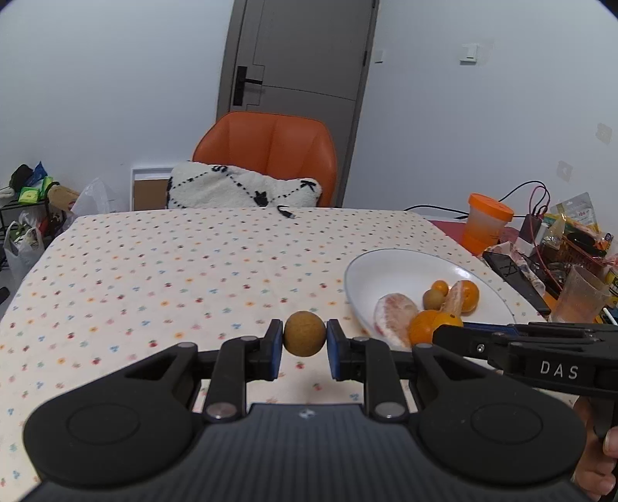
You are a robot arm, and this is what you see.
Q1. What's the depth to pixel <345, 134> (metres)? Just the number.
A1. 1.735

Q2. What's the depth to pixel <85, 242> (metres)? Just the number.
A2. 0.331

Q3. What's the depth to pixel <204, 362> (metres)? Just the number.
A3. 0.094

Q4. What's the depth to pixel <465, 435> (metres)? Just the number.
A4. 0.045

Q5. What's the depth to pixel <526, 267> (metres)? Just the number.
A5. 0.418

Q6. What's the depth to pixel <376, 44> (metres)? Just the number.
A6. 1.402

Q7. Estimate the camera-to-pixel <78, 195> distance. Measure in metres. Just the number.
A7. 1.231

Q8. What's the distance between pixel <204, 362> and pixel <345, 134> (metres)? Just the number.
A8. 1.865

